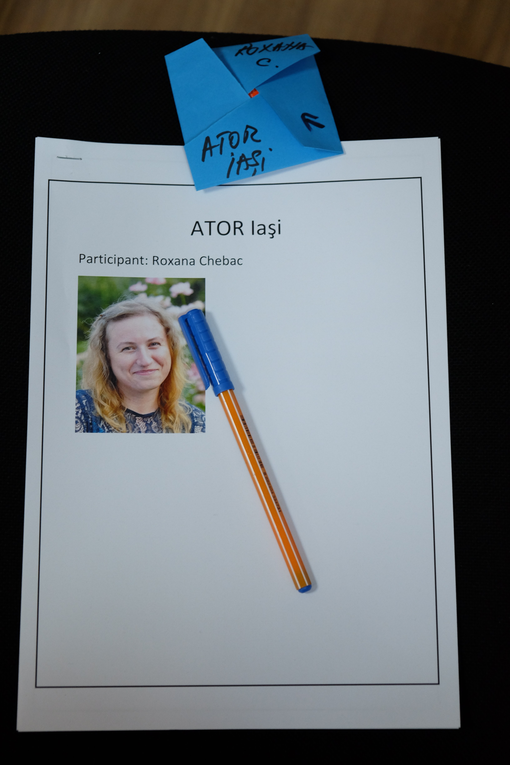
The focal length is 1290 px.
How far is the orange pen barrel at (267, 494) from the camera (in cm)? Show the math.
Edge pixels: (187, 311), (304, 591)
Physical size ≈ 15.0 cm
Apparent size = √((304 − 187)² + (591 − 311)²) = 303 px
Depth = focal length × physical size / apparent size = 1290 × 15.0 / 303 = 63.9 cm
